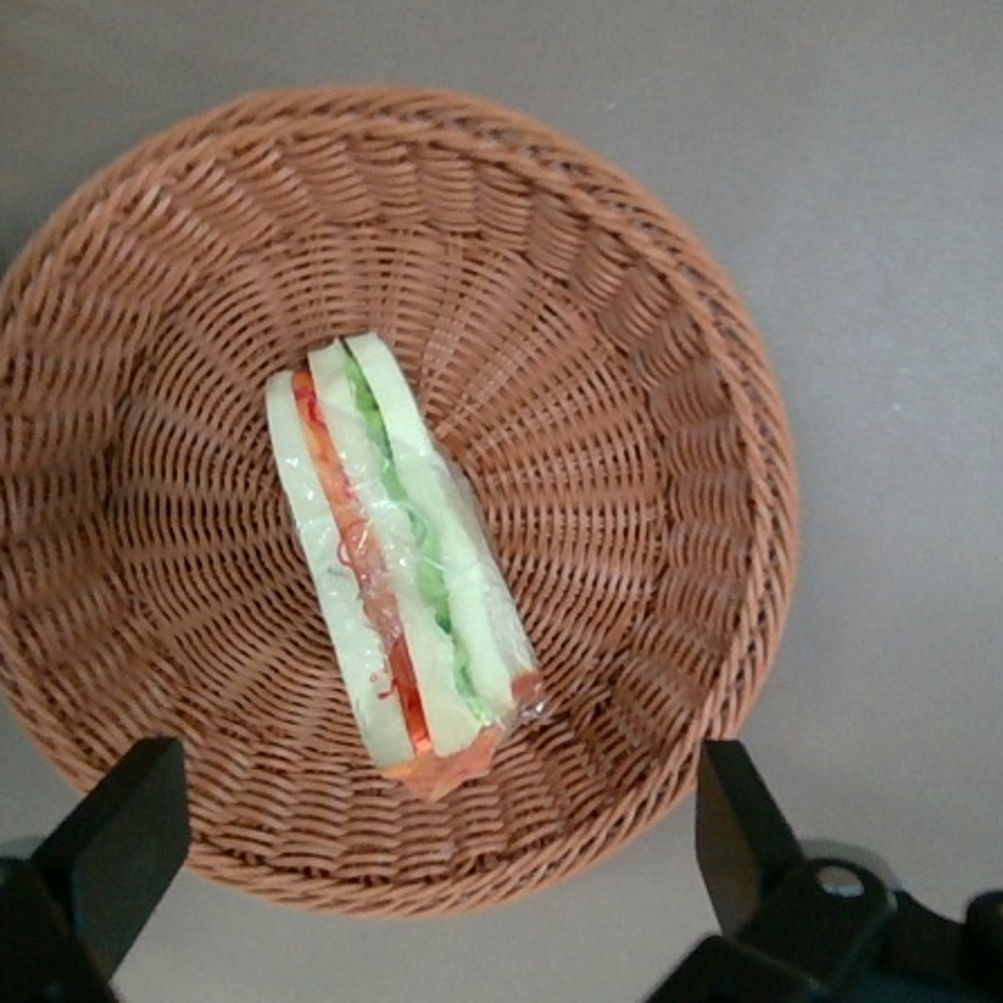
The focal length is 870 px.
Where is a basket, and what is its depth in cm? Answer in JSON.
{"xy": [126, 373], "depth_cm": 32.9}
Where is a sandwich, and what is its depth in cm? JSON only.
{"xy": [400, 559], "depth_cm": 25.4}
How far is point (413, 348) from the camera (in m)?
0.325
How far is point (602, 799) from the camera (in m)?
0.323
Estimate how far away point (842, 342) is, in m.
0.338
